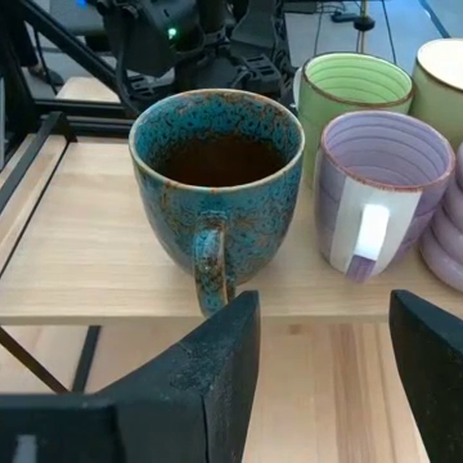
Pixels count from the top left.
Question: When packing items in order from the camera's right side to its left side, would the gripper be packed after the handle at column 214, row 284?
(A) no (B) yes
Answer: A

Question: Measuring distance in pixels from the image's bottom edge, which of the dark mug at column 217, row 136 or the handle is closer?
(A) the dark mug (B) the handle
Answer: B

